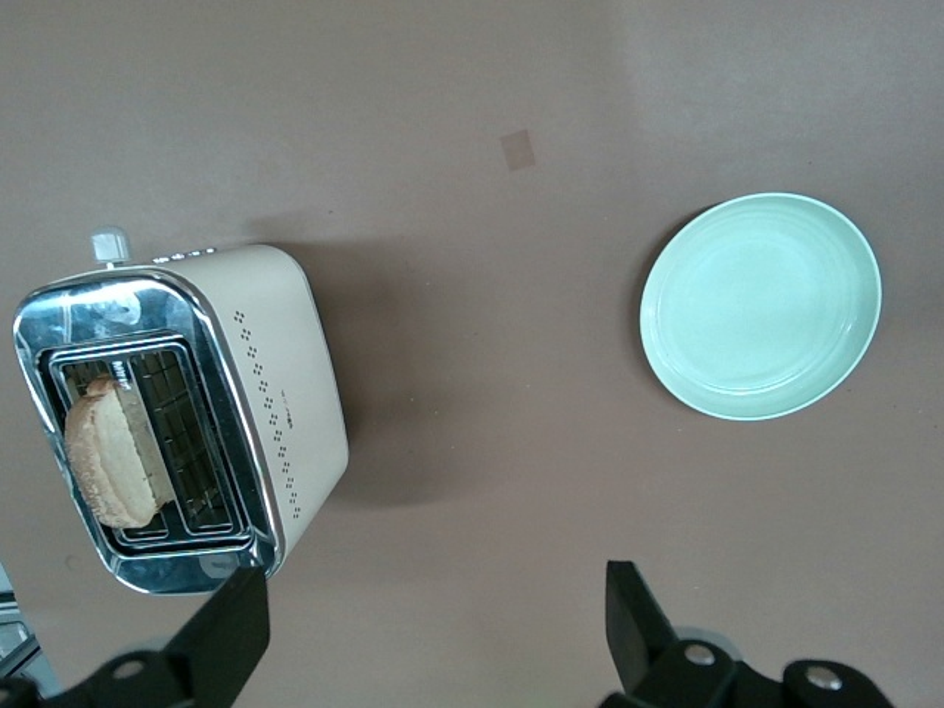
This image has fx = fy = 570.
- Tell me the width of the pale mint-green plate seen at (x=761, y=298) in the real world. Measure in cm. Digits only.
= 20.0
